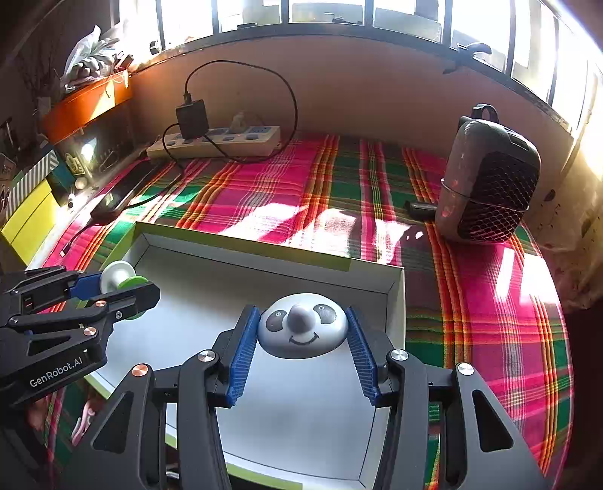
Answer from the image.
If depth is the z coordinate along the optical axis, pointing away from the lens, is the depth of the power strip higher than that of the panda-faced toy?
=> Yes.
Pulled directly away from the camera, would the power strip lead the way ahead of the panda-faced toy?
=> Yes.
